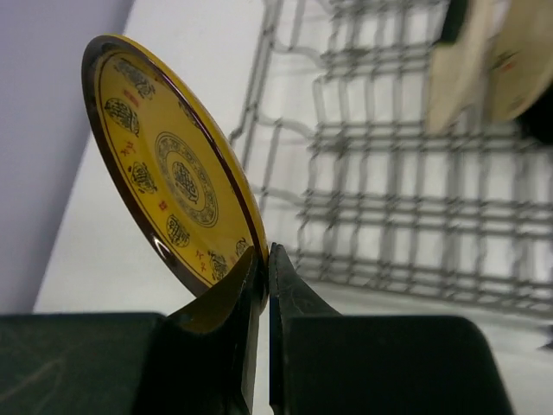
Operator: What's the depth to the spot at pixel (304, 137)? I need it in cm. Use a full sentence.
Robot: Seen from the camera, the spot at pixel (304, 137) lies at a depth of 41.5 cm.
Operator: Estimate how far from the lens the spot at pixel (213, 60) is. I need it in cm. Use a full sentence.
Robot: The spot at pixel (213, 60) is at a depth of 51.1 cm.
Operator: camera to the spot at pixel (30, 179) distance pls
I need it in cm. Use a full sentence.
Robot: Relative to the camera, the spot at pixel (30, 179) sits at a depth of 51.8 cm.
Operator: Tell me how far into the scene the spot at pixel (44, 290) sits, measured from the camera. I need it in cm. Use a full sentence.
Robot: As far as I can tell, the spot at pixel (44, 290) is 50.7 cm from the camera.
Operator: Distance of the spot at pixel (71, 281) from the lens? I need it in cm. Use a full sentence.
Robot: Along the camera's viewing axis, the spot at pixel (71, 281) is 49.2 cm out.
